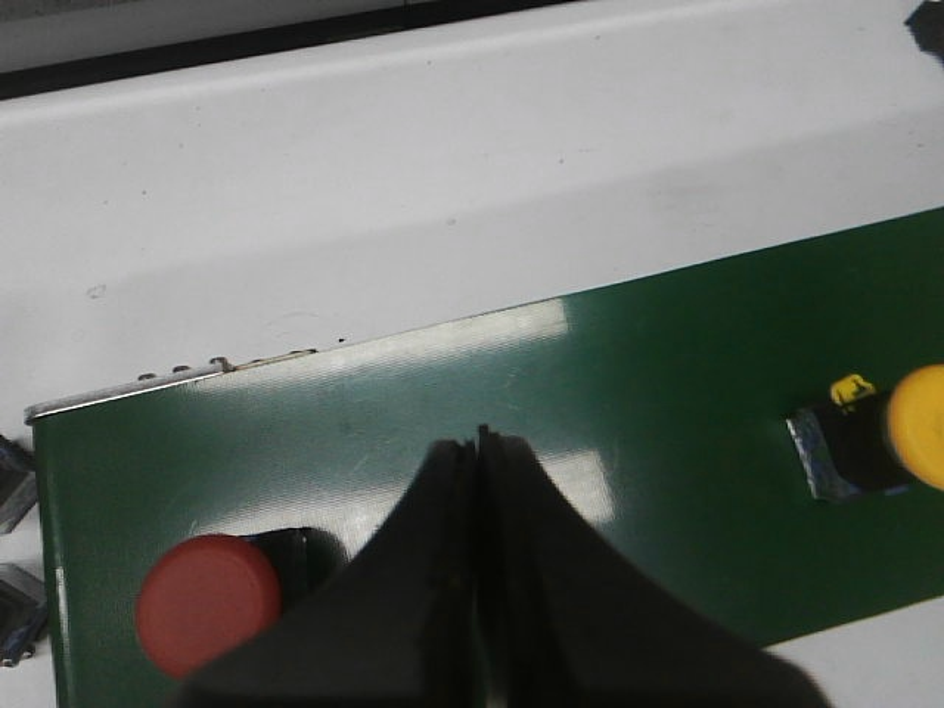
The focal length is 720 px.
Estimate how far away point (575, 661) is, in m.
0.061
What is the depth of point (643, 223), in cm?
37.3
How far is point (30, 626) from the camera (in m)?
0.302
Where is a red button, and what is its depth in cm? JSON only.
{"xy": [211, 593], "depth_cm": 19.6}
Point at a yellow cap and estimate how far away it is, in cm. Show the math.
Position in the image: (916, 406)
Endpoints: (915, 370), (915, 475)
Size in the image = 475 - 370 = 105 px
Actual size ≈ 3.1 cm
Distance from the camera = focal length · actual size / size in the image = 720 · 3.1 / 105 = 21.3 cm
